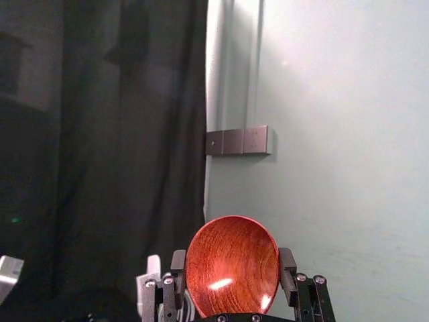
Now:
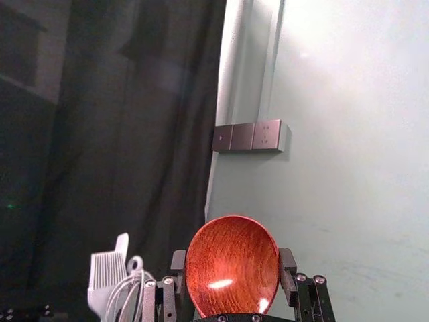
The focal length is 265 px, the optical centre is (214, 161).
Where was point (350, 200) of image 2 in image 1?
[331, 196]
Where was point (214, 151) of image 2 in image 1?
[208, 156]
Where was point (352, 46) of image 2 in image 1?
[327, 57]
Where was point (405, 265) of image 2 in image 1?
[378, 248]
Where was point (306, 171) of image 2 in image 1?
[293, 171]
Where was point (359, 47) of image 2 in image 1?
[332, 58]
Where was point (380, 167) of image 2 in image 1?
[355, 166]
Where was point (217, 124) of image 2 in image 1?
[208, 130]
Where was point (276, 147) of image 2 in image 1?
[265, 150]
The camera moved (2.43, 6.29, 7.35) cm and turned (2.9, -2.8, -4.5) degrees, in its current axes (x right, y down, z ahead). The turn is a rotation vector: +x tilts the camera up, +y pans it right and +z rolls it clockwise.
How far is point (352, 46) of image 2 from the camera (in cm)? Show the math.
Same point in image 1: (327, 57)
Lens distortion: small
Without the rotation = (327, 57) rotated by (-2.9, 2.8, 4.5) degrees = (348, 80)
Parallax in y = 80 - 46 = 34 px
Pixels from centre = 80 - 161 = -81 px
Depth = (focal length · move down - pixels from centre · move ahead) / parallax = (265 · 6.29 - (-81) · 7.35) / 34 = (1666.85 - (-595.35)) / 34 = 2262.2 / 34 = 66.5 cm
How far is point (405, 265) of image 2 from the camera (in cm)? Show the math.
Same point in image 1: (378, 248)
Lens distortion: small
Without the rotation = (378, 248) rotated by (-2.9, 2.8, 4.5) degrees = (392, 280)
Parallax in y = 280 - 265 = 15 px
Pixels from centre = 280 - 161 = 119 px
Depth = (focal length · move down - pixels from centre · move ahead) / parallax = (265 · 6.29 - 119 · 7.35) / 15 = (1666.85 - 874.65) / 15 = 792.2 / 15 = 52.8 cm
